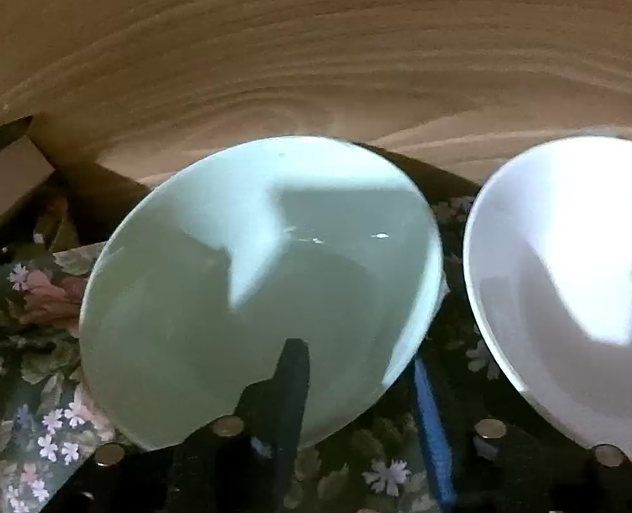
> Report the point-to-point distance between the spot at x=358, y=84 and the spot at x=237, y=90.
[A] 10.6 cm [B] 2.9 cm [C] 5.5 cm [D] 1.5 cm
[C] 5.5 cm
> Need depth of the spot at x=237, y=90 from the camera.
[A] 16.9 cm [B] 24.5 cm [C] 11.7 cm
[A] 16.9 cm
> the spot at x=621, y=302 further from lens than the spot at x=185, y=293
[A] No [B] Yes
[A] No
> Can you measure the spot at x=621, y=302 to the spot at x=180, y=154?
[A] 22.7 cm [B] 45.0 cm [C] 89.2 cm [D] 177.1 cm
[A] 22.7 cm
